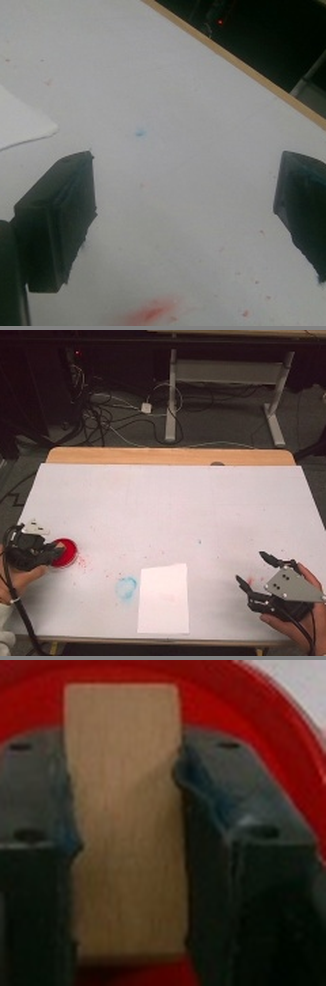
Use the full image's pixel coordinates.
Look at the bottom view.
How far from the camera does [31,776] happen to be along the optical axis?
9.4 centimetres

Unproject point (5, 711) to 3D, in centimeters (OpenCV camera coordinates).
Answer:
(-2.7, -1.9, 12.1)

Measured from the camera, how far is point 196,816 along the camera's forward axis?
0.095 m

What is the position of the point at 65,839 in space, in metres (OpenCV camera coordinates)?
(-0.011, 0.002, 0.081)

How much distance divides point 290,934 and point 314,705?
0.222 ft

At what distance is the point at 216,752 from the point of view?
0.100m

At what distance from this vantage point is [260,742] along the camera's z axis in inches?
4.88

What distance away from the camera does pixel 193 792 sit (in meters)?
0.095

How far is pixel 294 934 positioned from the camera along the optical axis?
0.084 metres

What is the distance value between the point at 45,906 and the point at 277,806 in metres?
0.030

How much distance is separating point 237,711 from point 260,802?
0.039m

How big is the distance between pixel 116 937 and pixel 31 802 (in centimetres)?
2.3

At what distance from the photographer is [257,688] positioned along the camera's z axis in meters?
0.124

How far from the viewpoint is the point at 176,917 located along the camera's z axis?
9.9 cm
